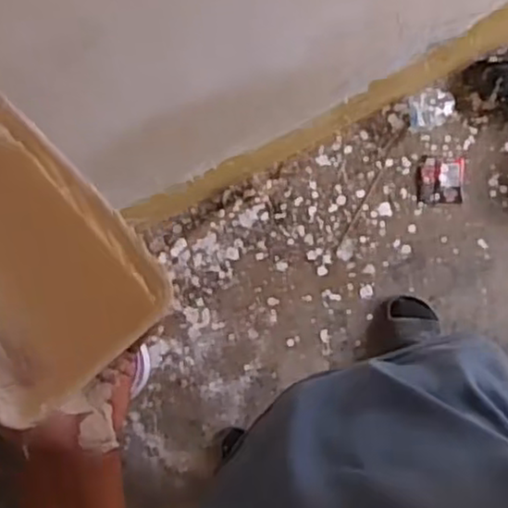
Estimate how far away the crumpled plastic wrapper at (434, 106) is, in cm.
137.8
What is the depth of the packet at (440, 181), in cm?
140.5
